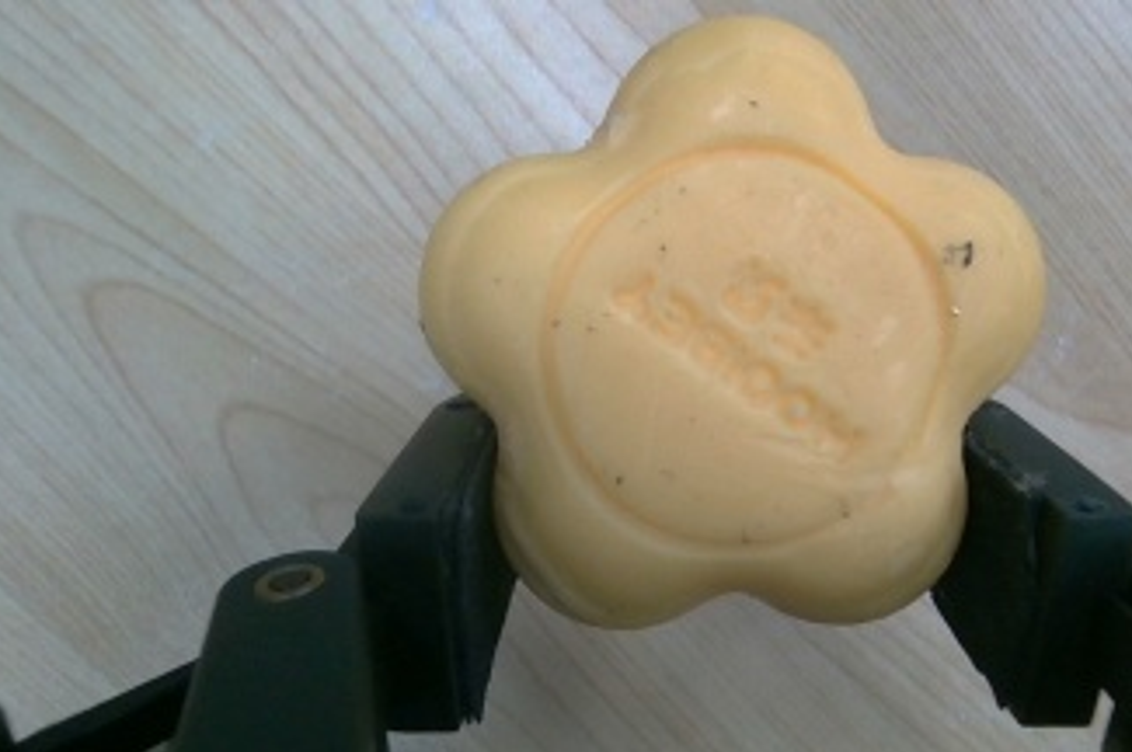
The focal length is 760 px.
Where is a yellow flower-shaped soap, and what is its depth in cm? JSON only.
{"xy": [729, 290], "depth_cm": 6.6}
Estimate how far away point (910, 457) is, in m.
0.071
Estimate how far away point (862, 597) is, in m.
0.072
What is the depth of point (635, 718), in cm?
14.1
